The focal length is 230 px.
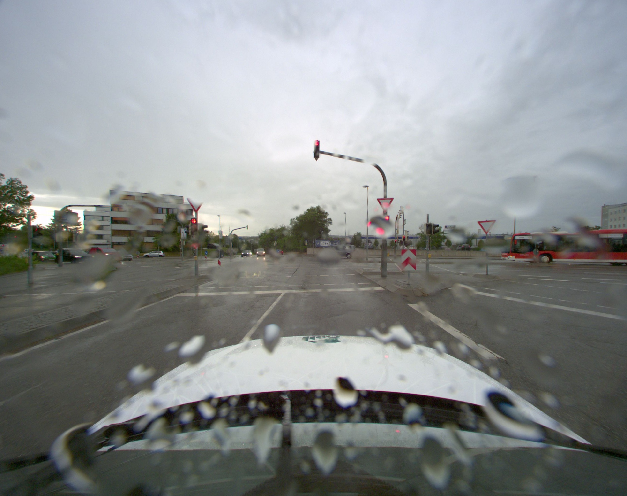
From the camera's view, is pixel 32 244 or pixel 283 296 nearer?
pixel 283 296

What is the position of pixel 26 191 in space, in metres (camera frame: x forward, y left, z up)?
(33.39, 41.53, 7.73)

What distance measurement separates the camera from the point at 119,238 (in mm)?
60645

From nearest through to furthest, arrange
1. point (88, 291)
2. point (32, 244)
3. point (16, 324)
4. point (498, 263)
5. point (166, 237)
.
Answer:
1. point (16, 324)
2. point (88, 291)
3. point (32, 244)
4. point (498, 263)
5. point (166, 237)

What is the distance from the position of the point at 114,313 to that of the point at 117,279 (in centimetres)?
987

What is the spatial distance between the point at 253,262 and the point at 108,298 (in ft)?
66.2

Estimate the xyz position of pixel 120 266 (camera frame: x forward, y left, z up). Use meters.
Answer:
(23.34, 19.62, -1.92)

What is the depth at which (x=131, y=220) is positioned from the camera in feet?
203

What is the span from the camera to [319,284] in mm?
9410

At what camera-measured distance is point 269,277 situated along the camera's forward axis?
1221cm

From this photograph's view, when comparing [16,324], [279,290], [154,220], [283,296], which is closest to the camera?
[16,324]

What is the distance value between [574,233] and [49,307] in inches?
1367

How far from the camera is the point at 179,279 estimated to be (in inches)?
465

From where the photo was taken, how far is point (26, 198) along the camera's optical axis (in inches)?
1259

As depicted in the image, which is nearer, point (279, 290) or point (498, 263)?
point (279, 290)

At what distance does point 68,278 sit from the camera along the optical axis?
13.1m

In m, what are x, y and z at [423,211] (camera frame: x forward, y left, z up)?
(8.19, -3.69, 1.22)

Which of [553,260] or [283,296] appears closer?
[283,296]

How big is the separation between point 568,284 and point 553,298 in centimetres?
493

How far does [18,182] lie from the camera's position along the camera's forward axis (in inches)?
1263

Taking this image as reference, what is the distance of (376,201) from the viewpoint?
11.9 metres

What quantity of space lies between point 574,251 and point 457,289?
22746 millimetres

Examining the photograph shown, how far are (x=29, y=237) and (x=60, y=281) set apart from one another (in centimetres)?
246
